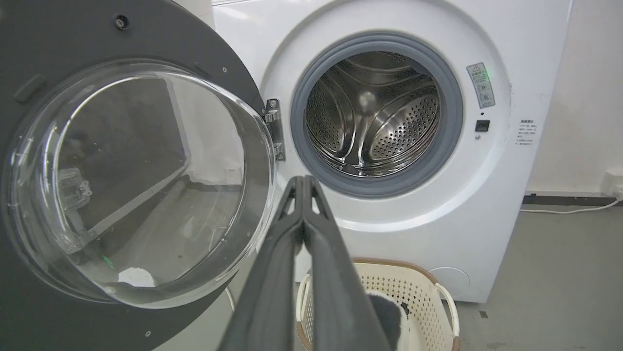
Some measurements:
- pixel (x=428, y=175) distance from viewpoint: 491 mm
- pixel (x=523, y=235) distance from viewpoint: 806 mm
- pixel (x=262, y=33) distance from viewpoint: 439 mm
